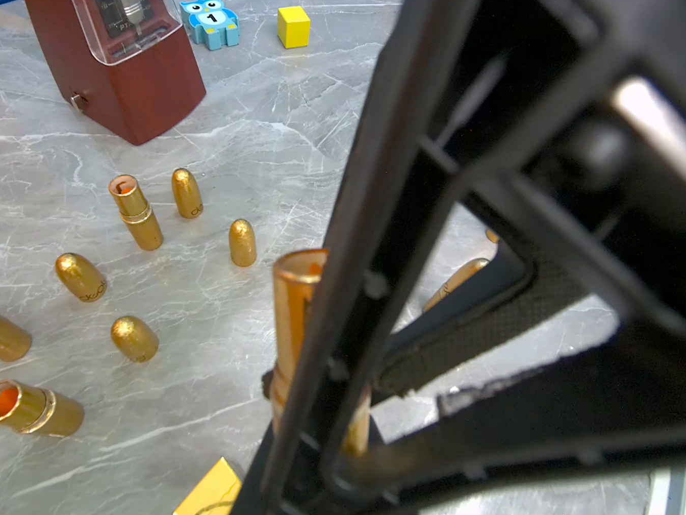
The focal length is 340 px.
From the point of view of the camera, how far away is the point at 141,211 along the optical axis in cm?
21.4

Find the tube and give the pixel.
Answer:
(296,308)

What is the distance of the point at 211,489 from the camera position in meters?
0.130

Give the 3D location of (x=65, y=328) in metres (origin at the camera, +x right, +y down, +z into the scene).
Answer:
(-0.177, 0.042, 0.212)

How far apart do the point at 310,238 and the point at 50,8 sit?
242mm

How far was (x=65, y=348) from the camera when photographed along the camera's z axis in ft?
0.678

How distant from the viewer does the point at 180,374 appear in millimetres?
213

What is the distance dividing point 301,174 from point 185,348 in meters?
0.164

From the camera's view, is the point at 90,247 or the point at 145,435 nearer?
the point at 145,435

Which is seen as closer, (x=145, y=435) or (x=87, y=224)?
(x=145, y=435)

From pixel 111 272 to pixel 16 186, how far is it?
110mm

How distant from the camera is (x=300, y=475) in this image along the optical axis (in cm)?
6.4

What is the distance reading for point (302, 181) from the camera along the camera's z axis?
30.1 centimetres

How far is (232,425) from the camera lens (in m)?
0.206

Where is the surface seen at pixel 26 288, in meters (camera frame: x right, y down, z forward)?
(-0.211, 0.019, 0.218)

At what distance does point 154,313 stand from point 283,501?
0.200 meters

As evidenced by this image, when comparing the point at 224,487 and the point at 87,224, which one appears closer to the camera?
the point at 224,487

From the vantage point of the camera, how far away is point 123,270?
0.772ft
